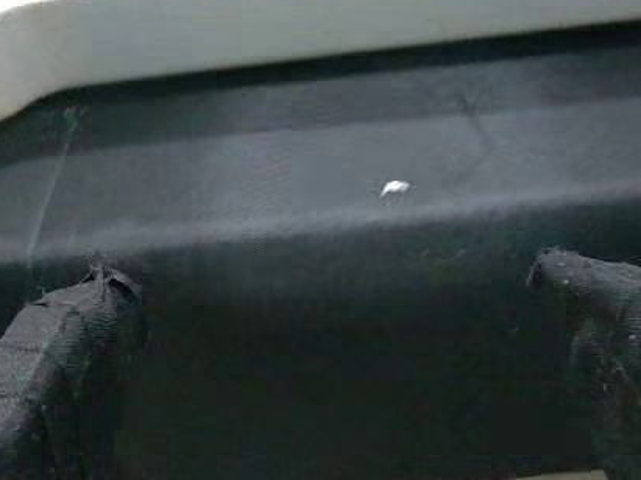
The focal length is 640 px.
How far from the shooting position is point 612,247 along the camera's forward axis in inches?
7.15

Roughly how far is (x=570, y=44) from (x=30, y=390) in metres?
0.224

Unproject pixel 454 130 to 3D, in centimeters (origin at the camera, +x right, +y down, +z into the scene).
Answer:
(4.3, -3.5, 20.5)

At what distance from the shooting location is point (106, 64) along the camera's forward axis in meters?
0.230

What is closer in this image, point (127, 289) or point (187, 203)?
point (127, 289)

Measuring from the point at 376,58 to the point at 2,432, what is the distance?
201mm

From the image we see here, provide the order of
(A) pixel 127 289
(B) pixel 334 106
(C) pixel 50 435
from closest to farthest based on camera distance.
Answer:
(C) pixel 50 435
(A) pixel 127 289
(B) pixel 334 106

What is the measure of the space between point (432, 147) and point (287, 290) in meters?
0.065

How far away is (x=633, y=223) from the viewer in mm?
180

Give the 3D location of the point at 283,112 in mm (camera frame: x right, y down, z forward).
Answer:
(-13, -44, 220)

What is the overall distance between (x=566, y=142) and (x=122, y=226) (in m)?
0.137

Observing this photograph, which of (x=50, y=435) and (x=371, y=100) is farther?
(x=371, y=100)

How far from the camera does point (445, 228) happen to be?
18.0 centimetres

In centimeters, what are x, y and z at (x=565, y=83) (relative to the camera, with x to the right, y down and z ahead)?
(8.3, -5.3, 21.8)

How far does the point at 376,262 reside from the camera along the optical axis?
18.1 centimetres

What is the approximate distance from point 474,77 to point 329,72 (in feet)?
0.171

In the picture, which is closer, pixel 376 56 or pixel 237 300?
pixel 237 300

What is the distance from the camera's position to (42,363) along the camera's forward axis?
0.071 meters

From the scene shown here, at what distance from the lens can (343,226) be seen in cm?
18.2

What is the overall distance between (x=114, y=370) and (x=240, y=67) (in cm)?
16.9

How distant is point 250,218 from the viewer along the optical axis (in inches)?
7.30

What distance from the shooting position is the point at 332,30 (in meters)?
0.227

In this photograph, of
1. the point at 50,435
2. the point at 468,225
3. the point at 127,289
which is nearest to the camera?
the point at 50,435
